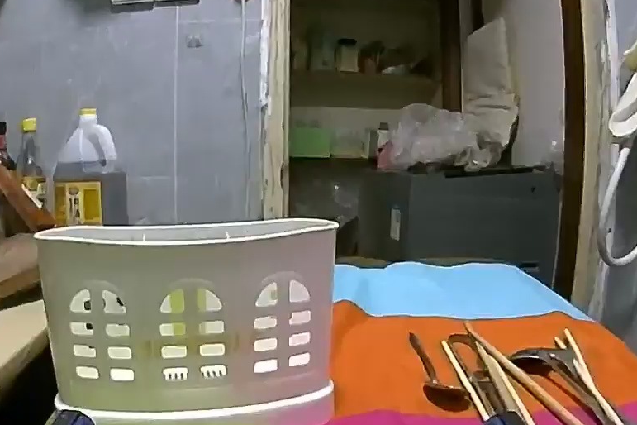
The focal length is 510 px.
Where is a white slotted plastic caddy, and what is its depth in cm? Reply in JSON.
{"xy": [173, 328], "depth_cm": 27.9}
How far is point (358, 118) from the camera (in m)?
2.175
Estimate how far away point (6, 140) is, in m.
0.874
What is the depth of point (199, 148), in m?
0.908
